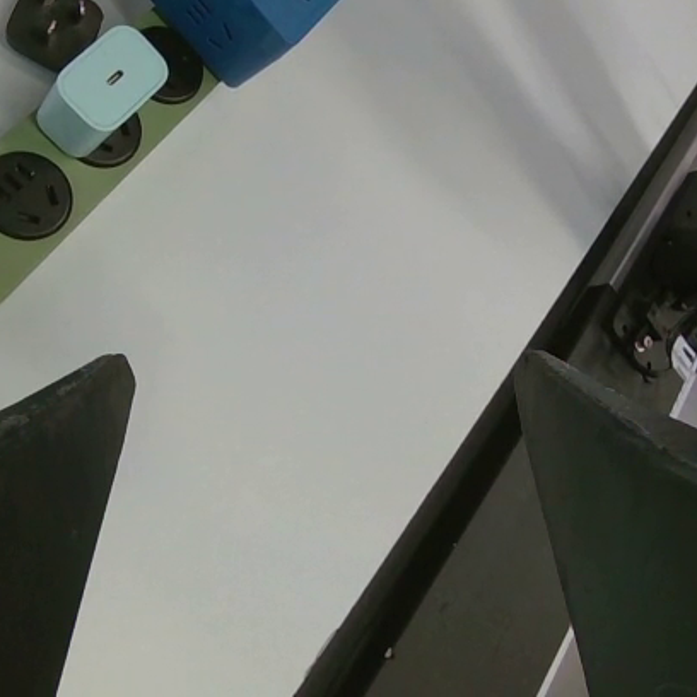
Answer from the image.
Prompt: Which direction must the light blue charger be moved, horizontally, to be centred in the photograph?
[1] right
[2] left
Response: 1

Prompt: If the green power strip were slid to the light blue charger, which way would it move in the image, down or up?
[1] up
[2] down
Response: 1

Prompt: Does the green power strip need to be pushed right or left to be horizontally centred in the photo?
[1] left
[2] right
Response: 2

